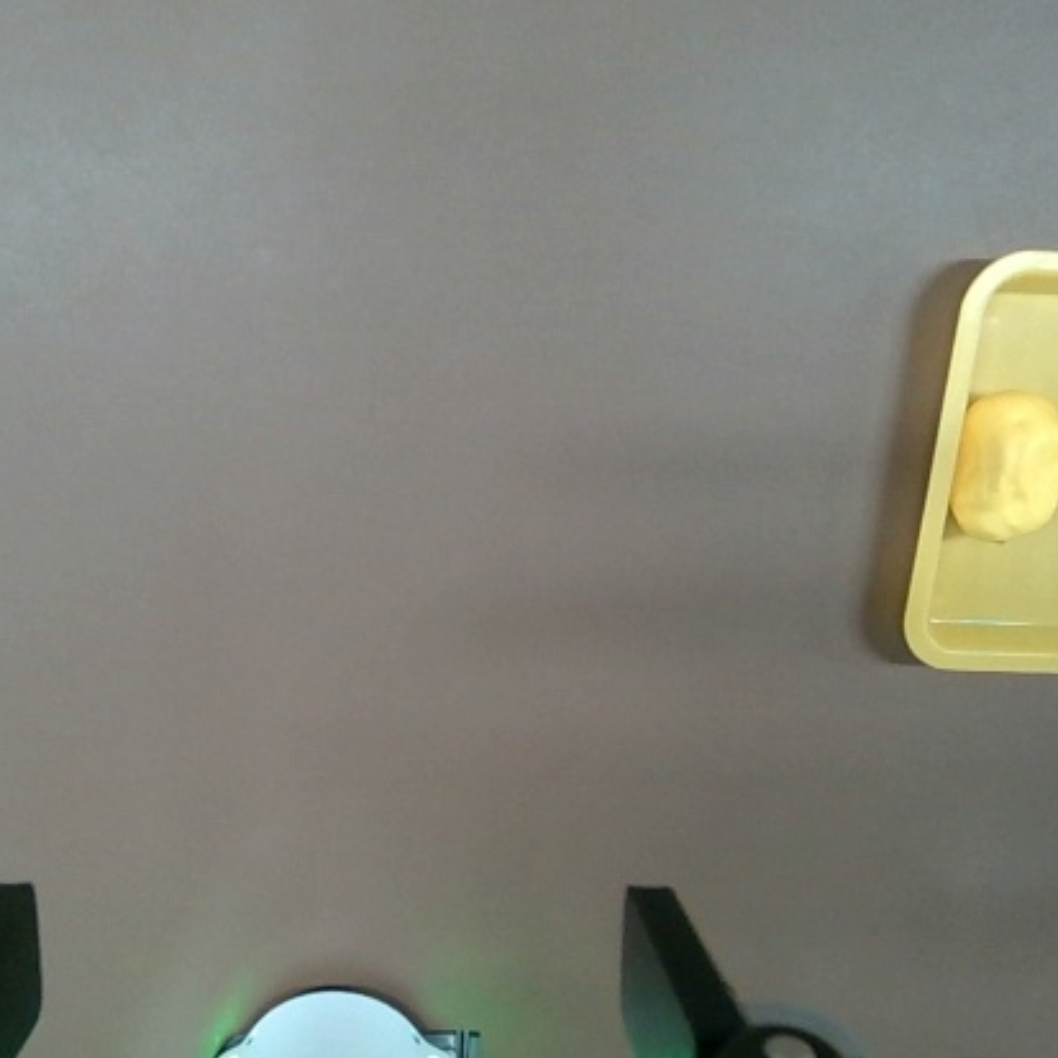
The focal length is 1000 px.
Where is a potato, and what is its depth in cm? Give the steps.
Pixel: (1015, 449)
Edge pixels: (1000, 542), (1024, 393)
Span in the image = √((1024 - 1000)² + (542 - 393)²) = 151 px
Actual span ≈ 9.1 cm
Depth = focal length · actual span / span in the image = 1000 · 9.1 / 151 = 60.3 cm
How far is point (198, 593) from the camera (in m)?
0.66
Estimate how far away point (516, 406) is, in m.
0.62
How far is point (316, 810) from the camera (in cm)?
69.9
